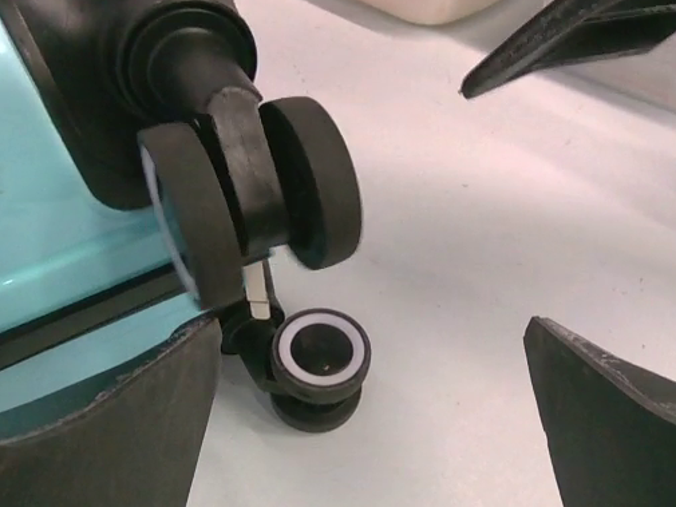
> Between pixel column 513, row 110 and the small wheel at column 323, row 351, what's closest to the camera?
small wheel at column 323, row 351
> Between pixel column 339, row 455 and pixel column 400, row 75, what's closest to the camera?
pixel column 339, row 455
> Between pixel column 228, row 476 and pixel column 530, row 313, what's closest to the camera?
pixel column 228, row 476
